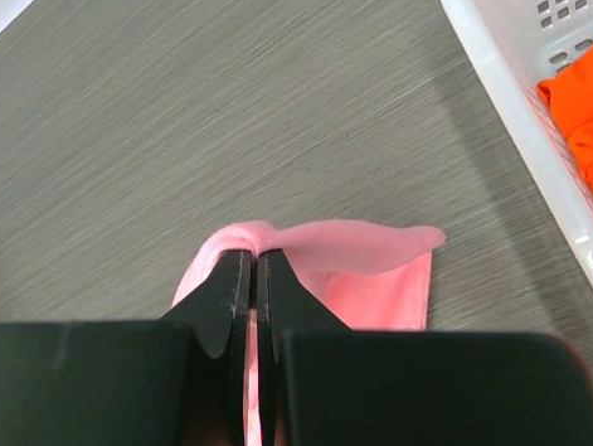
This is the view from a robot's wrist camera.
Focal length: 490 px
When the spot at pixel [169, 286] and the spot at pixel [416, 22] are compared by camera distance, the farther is the spot at pixel [169, 286].
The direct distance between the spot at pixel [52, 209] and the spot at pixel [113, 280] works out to 13.8 cm.
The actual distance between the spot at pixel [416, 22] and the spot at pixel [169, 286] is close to 30.7 cm.
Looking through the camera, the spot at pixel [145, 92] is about 50.5 cm away.
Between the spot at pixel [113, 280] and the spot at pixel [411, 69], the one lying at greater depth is the spot at pixel [113, 280].
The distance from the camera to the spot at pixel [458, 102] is 35.2 cm.
